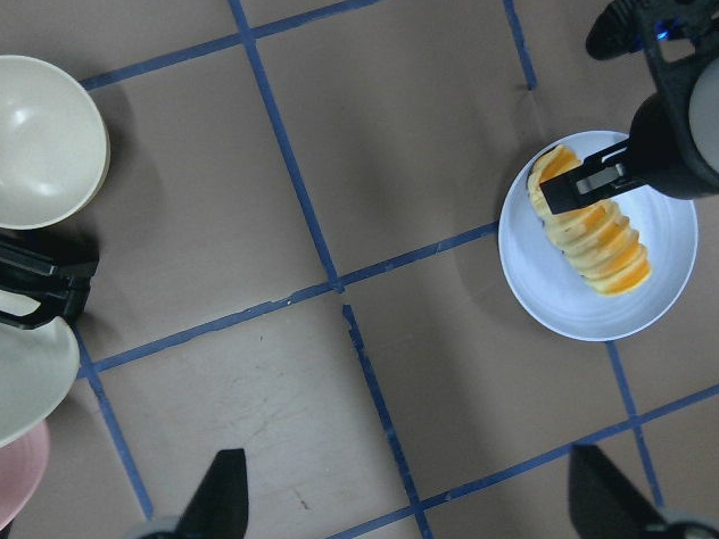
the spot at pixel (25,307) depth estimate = 17.6 inches
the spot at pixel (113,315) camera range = 19.1 inches
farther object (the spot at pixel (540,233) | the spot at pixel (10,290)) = The spot at pixel (540,233)
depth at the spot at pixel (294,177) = 19.4 inches
